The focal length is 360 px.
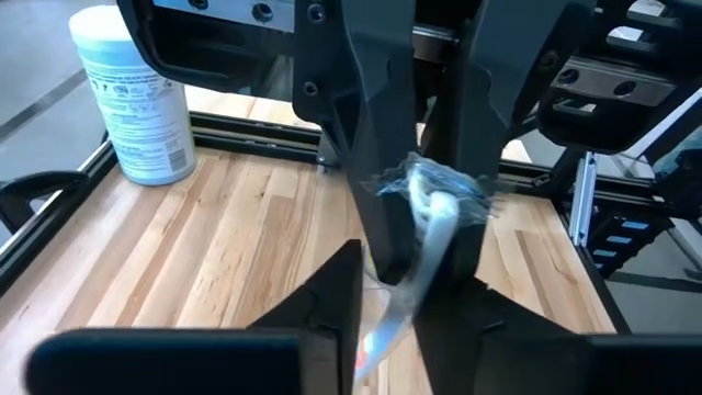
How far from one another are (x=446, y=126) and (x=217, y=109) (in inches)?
26.60

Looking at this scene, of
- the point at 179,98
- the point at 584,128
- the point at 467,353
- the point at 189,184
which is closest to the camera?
the point at 467,353

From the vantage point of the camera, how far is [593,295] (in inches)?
19.57

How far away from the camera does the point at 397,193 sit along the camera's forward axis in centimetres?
7.0

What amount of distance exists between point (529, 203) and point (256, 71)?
0.606 meters

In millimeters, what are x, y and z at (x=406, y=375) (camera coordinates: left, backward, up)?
(-57, -381, -188)

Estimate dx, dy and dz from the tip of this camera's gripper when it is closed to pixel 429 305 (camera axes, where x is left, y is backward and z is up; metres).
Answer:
(-0.008, 0.027, -0.005)

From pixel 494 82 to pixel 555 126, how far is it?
7.3 cm

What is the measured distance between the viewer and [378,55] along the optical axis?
0.082 meters

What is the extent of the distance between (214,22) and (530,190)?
632 millimetres

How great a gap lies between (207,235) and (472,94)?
1.494 ft

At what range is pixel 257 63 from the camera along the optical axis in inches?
5.27

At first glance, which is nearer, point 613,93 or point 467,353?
point 467,353

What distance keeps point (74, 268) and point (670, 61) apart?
21.14 inches

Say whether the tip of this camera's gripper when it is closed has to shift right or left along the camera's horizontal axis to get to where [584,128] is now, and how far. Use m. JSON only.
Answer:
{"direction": "right", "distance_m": 0.082}

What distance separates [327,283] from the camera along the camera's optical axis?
0.075 metres

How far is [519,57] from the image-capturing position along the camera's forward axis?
8.7cm

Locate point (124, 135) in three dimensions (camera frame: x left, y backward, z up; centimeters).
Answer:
(29.7, -45.7, 8.4)

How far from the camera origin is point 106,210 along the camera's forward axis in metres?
0.476

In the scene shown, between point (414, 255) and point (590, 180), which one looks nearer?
point (414, 255)

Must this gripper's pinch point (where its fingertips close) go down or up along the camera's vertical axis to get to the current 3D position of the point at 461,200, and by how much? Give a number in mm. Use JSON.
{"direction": "up", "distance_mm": 19}

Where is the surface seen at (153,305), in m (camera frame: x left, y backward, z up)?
(0.224, -0.394, -0.117)

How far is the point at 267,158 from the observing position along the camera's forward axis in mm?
605

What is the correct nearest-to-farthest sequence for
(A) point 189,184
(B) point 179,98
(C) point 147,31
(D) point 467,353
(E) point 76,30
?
(D) point 467,353, (C) point 147,31, (E) point 76,30, (B) point 179,98, (A) point 189,184

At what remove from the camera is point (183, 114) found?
0.489 m

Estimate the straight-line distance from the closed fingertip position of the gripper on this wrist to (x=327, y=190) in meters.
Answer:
0.466
